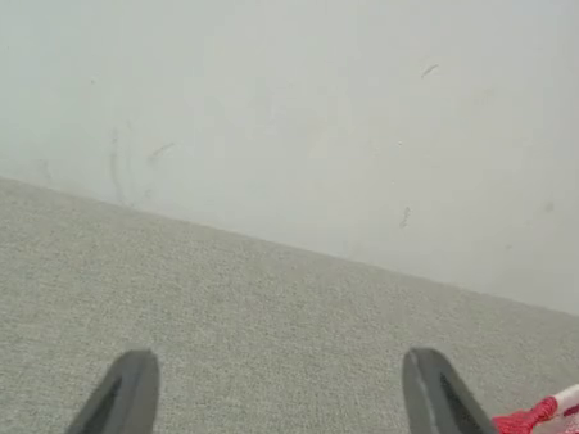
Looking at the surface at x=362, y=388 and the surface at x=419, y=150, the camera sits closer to the surface at x=362, y=388.
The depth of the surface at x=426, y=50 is 51.8 centimetres.
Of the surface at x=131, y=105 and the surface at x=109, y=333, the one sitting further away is the surface at x=131, y=105.
